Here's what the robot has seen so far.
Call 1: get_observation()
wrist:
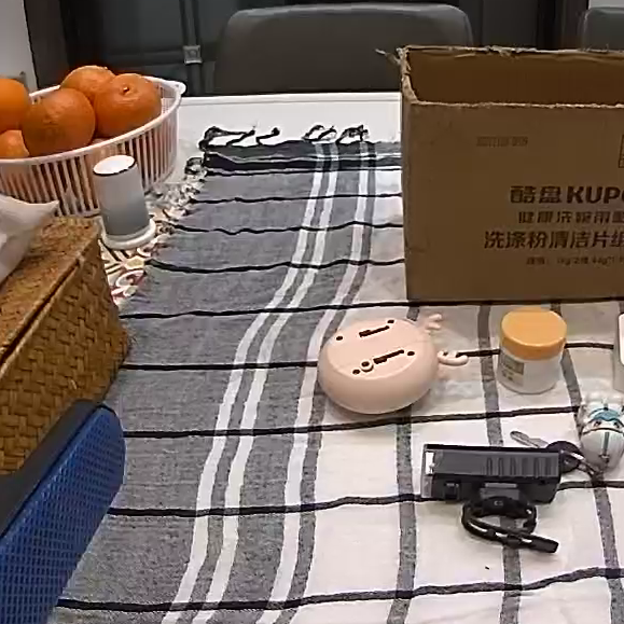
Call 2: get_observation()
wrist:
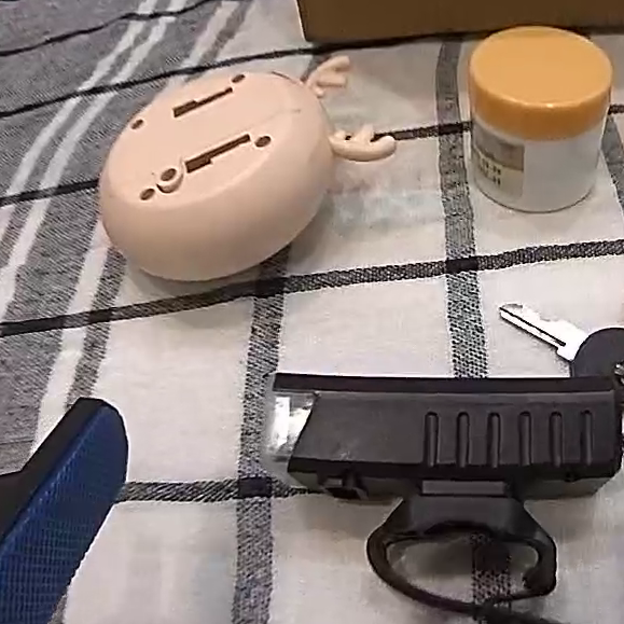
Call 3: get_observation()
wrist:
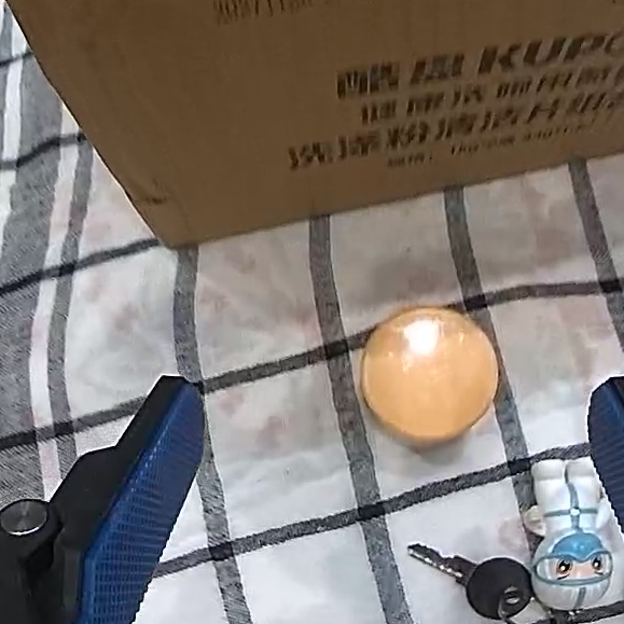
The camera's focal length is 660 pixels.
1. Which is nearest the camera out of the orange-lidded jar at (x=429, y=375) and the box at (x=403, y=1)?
box
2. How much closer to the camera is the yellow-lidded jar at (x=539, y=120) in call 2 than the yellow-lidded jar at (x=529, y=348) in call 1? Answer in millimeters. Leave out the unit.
209
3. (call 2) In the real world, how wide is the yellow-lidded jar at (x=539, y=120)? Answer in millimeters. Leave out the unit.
36
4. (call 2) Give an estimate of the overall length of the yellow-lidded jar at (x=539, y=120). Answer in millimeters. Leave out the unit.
53
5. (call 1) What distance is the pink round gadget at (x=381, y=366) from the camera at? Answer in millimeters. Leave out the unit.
366
